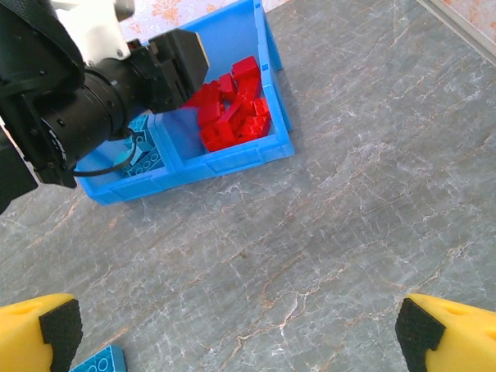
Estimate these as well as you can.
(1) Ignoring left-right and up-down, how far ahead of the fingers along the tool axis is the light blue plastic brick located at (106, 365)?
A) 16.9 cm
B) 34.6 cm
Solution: A
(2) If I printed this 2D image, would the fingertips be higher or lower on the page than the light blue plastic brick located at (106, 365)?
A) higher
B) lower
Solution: A
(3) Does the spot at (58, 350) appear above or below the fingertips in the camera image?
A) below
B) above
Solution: A
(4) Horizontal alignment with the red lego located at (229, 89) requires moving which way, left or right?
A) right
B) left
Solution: B
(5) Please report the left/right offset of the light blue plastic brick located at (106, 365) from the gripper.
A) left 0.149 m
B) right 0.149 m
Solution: A
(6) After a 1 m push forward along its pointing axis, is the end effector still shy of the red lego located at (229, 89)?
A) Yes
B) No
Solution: B
